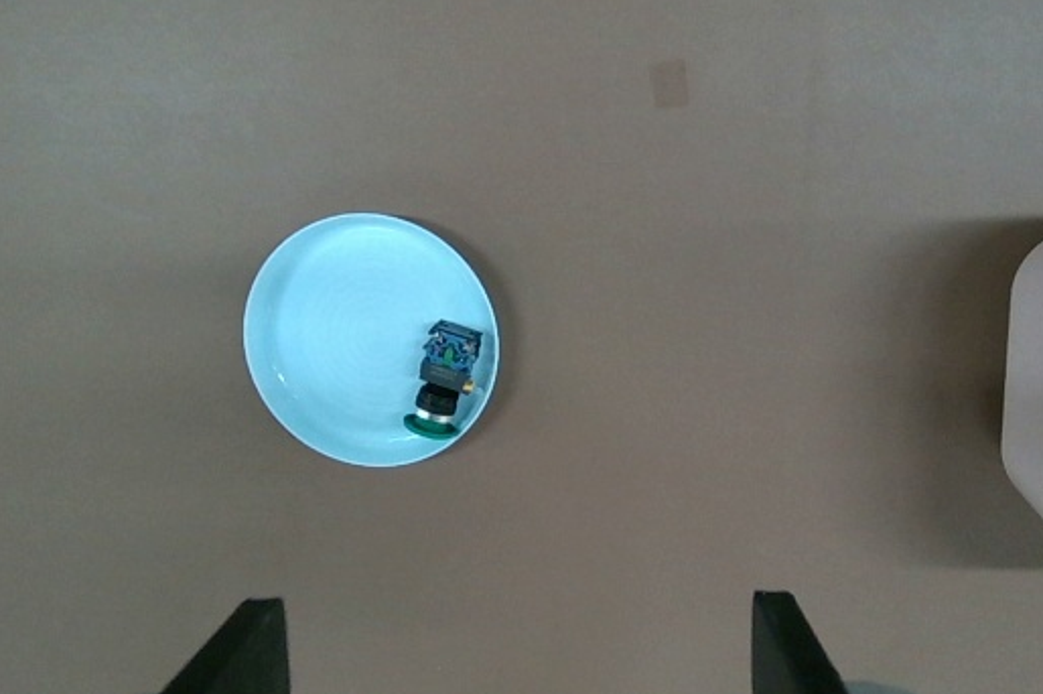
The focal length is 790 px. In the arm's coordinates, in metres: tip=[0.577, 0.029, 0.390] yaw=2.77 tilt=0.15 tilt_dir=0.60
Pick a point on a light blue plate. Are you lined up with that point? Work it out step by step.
Light blue plate: at (345, 301)
Spot straight below the gripper: (606, 281)
Offset right in the picture ≈ -0.188 m
Offset up in the picture ≈ -0.013 m
Picture right, in the arm's axes = (cos(yaw), sin(yaw)) = (cos(2.77), sin(2.77)) = (-0.932, 0.363)
Picture up, in the arm's axes = (-sin(yaw), cos(yaw)) = (-0.363, -0.932)
Move = offset right · picture right + offset up · picture up = -0.188 · (-0.932, 0.363) + (-0.013) · (-0.363, -0.932) = (0.180, -0.056) m
Target = tip + move = (0.577, 0.029) + (0.180, -0.056) = (0.757, -0.027) m
Distance to move = √(0.180² + (-0.056)²) = 0.189 m
Lined up (within 0.02 m)? 0.189 ≥ 0.02, so no
